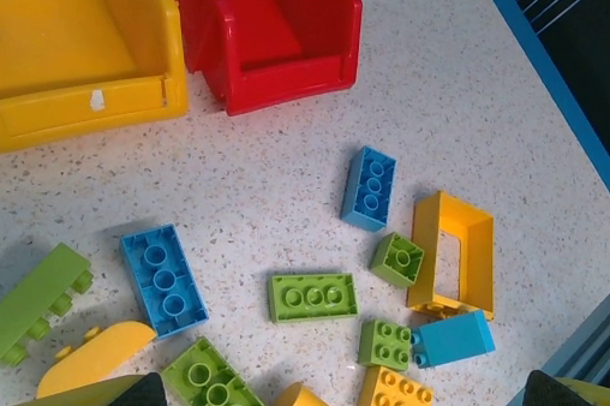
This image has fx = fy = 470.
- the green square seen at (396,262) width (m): 0.04
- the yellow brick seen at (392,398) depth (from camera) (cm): 32
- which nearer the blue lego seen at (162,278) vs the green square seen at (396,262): blue lego
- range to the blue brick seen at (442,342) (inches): 14
